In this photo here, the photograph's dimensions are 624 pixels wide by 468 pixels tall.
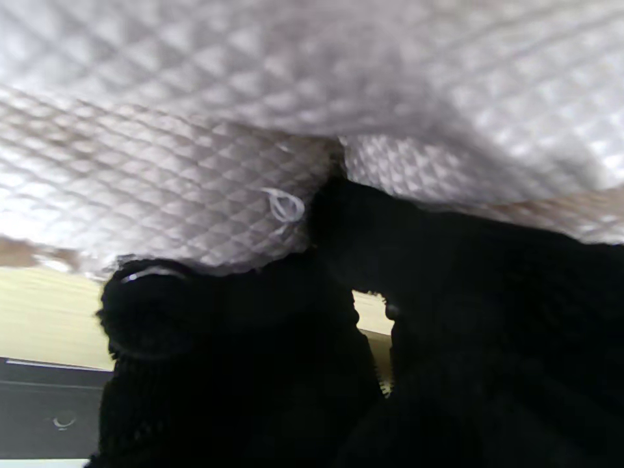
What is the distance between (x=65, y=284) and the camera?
17.4 cm

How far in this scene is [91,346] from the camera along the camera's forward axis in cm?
30.1

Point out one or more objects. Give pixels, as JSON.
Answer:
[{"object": "cloth", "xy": [224, 143]}]

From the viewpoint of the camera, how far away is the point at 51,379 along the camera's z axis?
1.552ft

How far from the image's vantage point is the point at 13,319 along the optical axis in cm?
23.9

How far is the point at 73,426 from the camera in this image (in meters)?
0.473

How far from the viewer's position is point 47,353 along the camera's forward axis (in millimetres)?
346
